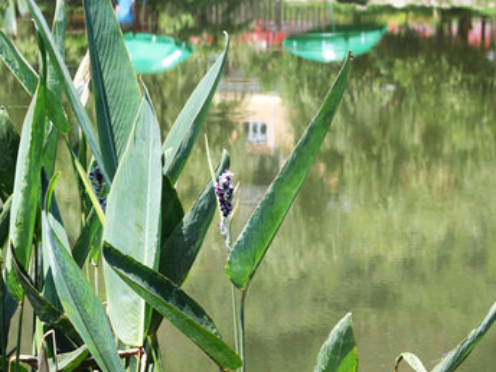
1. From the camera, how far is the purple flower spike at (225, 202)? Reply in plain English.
Relative to the camera, the purple flower spike at (225, 202) sits at a depth of 2.92 meters.
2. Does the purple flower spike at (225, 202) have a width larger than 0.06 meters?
Nope
